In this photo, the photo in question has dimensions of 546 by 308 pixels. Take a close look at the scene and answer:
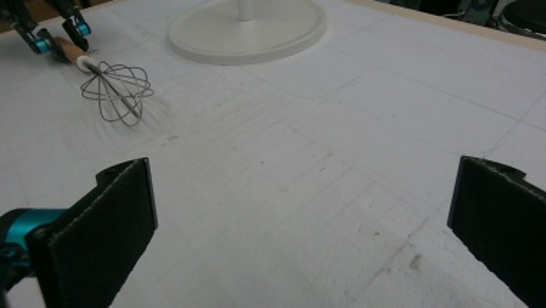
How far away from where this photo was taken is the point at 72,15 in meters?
0.370

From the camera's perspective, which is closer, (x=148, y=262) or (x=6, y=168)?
(x=148, y=262)

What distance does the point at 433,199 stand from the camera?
0.648 ft

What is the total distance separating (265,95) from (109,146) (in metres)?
0.144

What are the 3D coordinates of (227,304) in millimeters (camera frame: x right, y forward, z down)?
(-24, 159, 78)

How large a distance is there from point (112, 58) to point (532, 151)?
0.431m

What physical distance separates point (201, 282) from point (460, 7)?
1715 millimetres

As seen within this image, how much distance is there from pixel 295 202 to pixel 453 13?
1697mm

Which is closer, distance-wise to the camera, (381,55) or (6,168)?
(6,168)

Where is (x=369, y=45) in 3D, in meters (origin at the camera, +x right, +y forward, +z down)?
(0.109, 0.355, -0.124)

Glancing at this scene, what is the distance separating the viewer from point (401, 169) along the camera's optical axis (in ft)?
0.714

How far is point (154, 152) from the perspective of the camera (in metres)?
0.248

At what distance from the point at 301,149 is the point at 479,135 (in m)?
0.134

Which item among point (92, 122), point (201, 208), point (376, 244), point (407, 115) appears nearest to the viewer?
point (376, 244)

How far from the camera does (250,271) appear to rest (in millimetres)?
172

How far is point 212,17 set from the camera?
425 mm

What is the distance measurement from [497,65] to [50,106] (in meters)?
0.446

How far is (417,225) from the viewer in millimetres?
185

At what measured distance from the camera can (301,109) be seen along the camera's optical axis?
0.276m

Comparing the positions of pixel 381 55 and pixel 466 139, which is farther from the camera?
pixel 381 55

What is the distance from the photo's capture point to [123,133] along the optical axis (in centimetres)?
26.8

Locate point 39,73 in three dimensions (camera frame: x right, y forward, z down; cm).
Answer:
(-27.9, 36.4, -9.6)

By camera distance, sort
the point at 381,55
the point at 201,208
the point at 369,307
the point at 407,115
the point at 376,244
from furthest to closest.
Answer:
the point at 381,55
the point at 407,115
the point at 201,208
the point at 376,244
the point at 369,307
